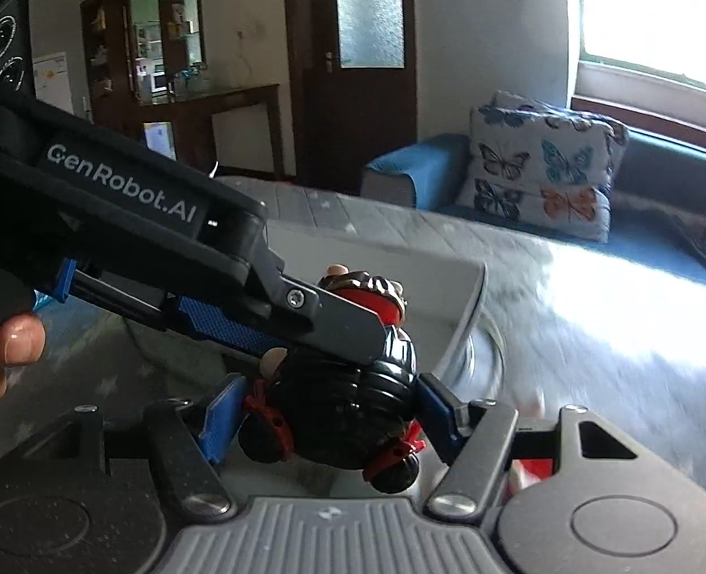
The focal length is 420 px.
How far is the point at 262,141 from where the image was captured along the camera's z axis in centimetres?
266.0

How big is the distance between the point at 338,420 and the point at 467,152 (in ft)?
5.663

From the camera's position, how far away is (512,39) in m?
1.571

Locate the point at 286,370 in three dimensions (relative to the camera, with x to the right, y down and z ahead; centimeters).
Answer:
(-2.1, 2.7, 13.3)

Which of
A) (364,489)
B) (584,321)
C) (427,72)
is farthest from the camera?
(427,72)

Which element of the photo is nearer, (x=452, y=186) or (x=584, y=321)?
(x=584, y=321)

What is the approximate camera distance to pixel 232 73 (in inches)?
99.47

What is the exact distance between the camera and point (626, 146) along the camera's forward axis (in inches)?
54.31

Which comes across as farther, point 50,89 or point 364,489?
point 50,89

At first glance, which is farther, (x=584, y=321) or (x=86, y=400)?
(x=584, y=321)

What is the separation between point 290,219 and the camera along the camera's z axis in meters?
0.660

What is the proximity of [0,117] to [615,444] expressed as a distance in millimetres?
147

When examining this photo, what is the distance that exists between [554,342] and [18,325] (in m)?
0.414

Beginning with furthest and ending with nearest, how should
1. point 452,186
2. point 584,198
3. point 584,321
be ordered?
point 452,186
point 584,198
point 584,321

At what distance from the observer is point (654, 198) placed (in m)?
1.384

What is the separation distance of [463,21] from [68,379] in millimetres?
2037

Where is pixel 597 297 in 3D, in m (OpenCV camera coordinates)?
(0.295, 0.013, 0.444)

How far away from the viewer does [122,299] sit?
0.151 metres

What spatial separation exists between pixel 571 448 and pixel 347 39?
2767 millimetres

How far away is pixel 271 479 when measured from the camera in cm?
26.3

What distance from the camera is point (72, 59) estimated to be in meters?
3.274

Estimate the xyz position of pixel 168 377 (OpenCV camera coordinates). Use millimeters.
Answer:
(-166, 83, 347)

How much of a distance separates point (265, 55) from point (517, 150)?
1747mm
